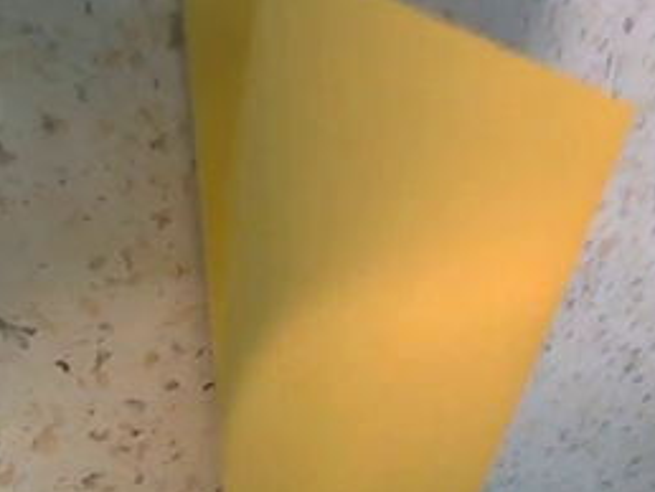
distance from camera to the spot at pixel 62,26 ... 0.124m
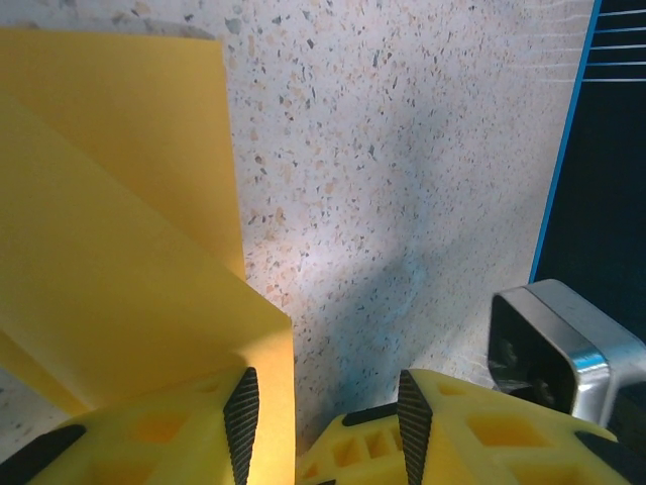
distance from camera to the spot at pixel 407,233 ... 0.193m
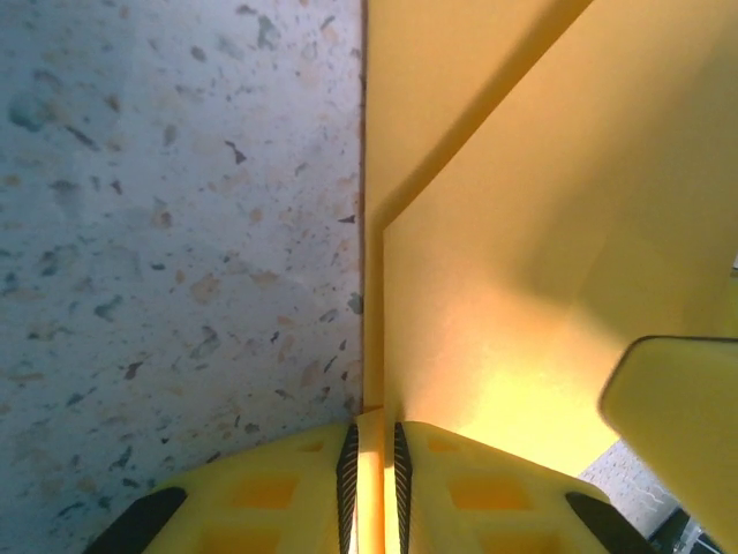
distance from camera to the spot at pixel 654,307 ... 0.141m
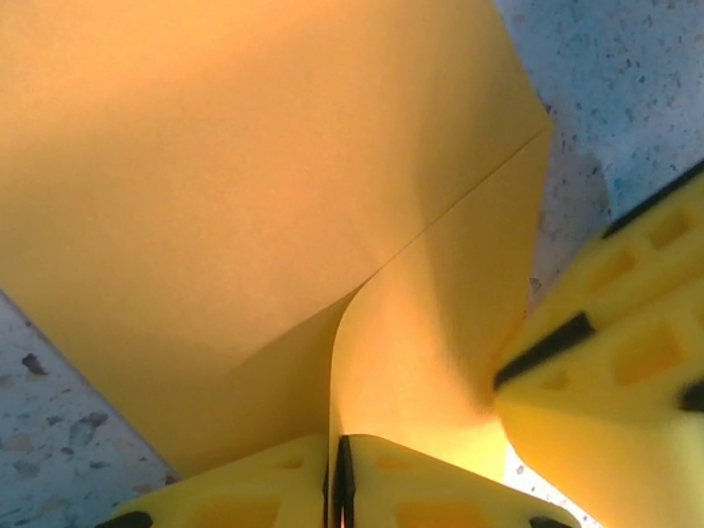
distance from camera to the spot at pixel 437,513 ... 0.069m
